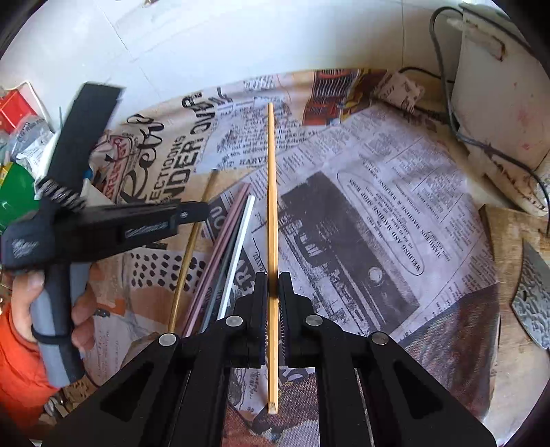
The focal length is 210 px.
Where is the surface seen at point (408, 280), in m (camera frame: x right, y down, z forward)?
(0.123, 0.047, 0.154)

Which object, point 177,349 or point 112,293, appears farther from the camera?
point 112,293

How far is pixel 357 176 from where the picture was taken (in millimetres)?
210

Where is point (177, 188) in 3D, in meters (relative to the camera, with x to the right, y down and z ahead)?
(-0.128, -0.055, 0.277)

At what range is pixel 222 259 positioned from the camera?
8.27 inches

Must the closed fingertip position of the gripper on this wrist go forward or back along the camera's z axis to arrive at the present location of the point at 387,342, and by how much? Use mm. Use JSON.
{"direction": "back", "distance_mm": 70}

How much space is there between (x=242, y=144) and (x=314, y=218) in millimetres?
153

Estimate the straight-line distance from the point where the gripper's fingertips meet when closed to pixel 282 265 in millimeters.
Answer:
62

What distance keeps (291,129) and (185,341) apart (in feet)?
0.906

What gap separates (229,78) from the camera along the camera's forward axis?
0.292 m

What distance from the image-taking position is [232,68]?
0.273 m

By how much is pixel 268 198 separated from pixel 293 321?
8.9 cm

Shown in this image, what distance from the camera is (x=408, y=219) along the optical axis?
0.176 m

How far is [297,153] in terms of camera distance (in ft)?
0.808

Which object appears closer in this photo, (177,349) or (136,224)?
(177,349)

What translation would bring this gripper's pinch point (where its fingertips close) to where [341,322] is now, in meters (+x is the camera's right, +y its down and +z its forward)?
(0.060, 0.042, 0.028)

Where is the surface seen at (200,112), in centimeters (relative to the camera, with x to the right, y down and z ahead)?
(-12.8, -21.6, 34.5)

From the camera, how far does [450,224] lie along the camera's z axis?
6.27 inches

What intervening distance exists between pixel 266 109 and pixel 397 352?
0.349 metres

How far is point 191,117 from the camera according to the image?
1.151 ft

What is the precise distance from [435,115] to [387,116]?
75 millimetres

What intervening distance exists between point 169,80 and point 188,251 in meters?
0.314

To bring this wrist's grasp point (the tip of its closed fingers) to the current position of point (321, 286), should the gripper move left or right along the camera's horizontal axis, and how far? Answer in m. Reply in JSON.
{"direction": "right", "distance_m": 0.044}

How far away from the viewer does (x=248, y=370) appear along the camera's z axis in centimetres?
15.6

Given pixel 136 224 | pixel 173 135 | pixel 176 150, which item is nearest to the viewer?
pixel 136 224

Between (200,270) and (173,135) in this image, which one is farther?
(173,135)

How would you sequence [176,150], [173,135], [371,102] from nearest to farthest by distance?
[371,102] → [176,150] → [173,135]
